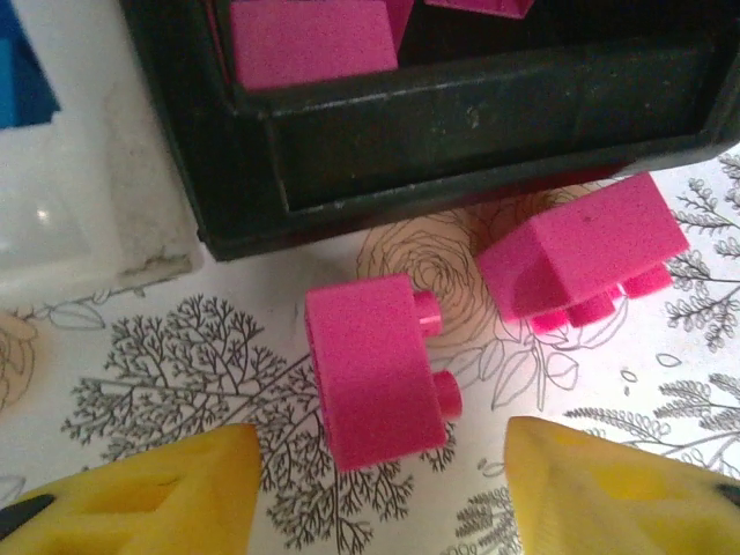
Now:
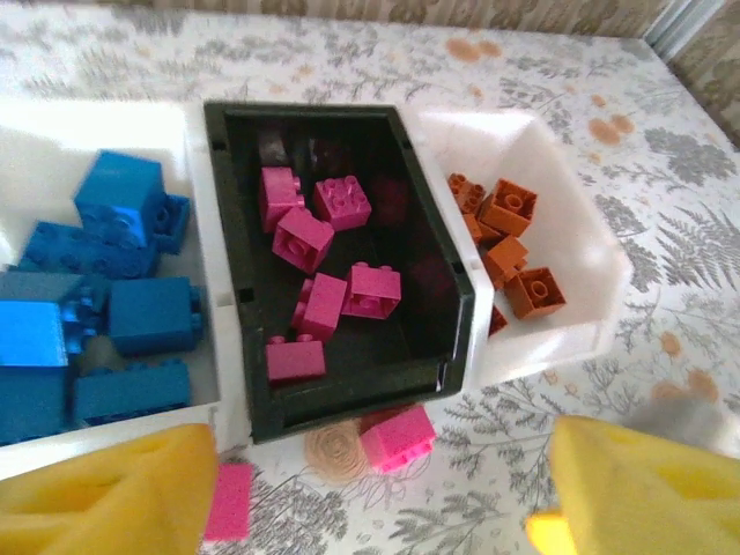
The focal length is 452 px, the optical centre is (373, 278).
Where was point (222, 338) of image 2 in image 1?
out of view
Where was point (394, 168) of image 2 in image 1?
out of view
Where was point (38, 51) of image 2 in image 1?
out of view
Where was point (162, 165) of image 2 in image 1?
out of view
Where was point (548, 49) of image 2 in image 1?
out of view
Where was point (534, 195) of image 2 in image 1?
out of view
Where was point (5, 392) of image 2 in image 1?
out of view
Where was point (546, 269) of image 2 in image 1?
out of view
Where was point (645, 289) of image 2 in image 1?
out of view
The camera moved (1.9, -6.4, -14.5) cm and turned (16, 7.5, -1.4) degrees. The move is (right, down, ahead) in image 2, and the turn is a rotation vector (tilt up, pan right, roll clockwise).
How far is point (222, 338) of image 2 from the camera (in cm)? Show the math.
In image 1: out of view, so can't triangulate
Depth ≈ 19.0 cm
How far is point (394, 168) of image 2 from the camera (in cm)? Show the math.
In image 1: out of view, so can't triangulate
Depth ≈ 28.3 cm
